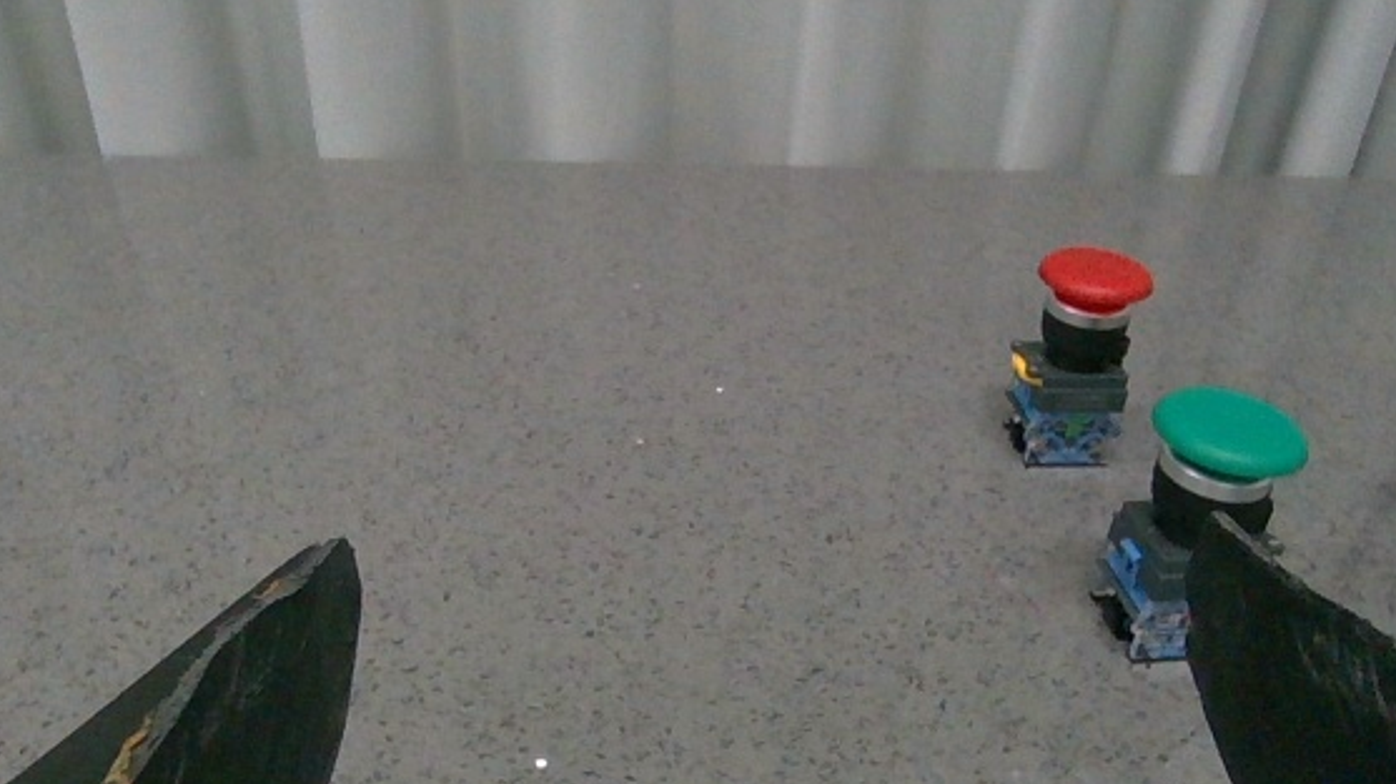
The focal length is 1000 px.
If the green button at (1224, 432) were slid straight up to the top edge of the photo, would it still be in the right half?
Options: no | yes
yes
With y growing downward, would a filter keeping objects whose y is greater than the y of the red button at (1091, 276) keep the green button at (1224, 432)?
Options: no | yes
yes
